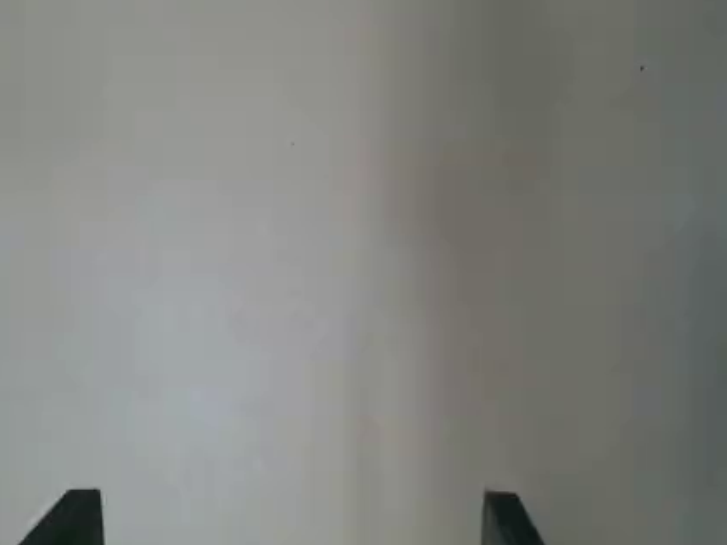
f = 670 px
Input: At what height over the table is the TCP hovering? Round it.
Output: approx. 0.43 meters
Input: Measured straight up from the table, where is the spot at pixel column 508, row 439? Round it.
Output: approx. 0.00 meters
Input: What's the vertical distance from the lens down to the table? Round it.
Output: approx. 0.57 meters
